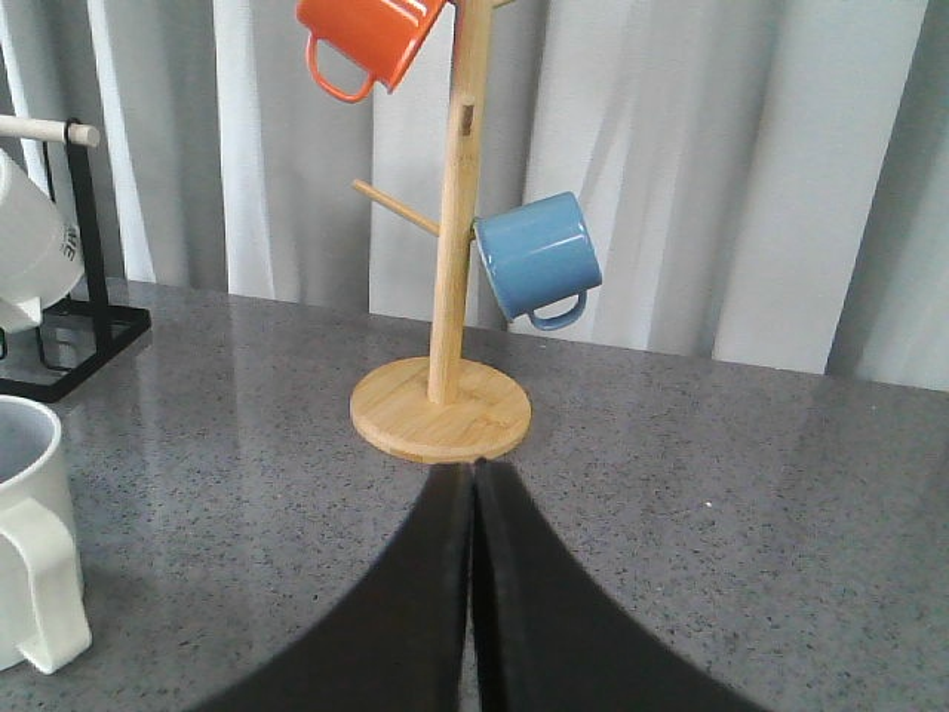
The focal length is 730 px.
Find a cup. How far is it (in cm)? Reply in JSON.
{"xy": [45, 629], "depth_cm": 29.5}
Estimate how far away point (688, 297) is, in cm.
64.8
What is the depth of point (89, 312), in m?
0.610
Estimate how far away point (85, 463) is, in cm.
45.5
